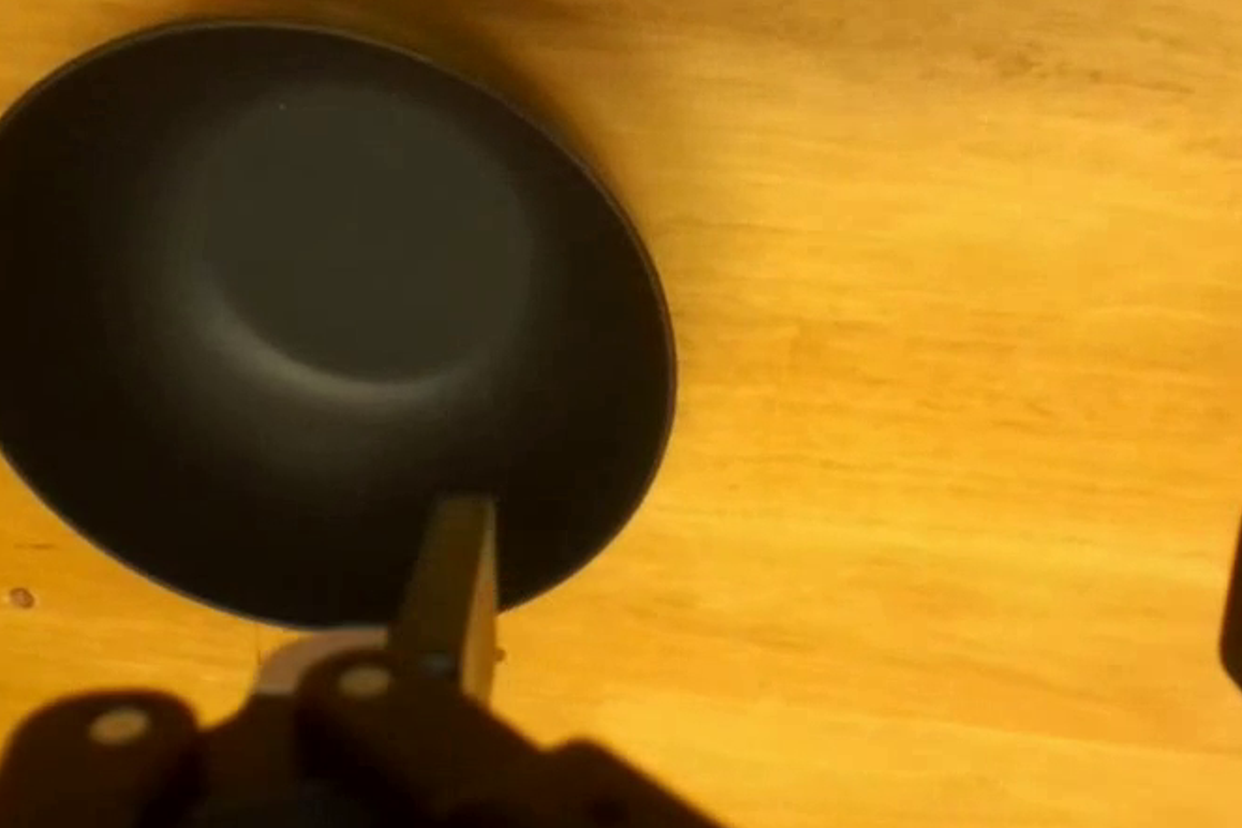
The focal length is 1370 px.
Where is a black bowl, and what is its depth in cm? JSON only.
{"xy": [302, 295], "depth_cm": 38.9}
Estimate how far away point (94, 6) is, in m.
0.34
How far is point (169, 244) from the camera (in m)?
0.38
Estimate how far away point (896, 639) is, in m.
0.45
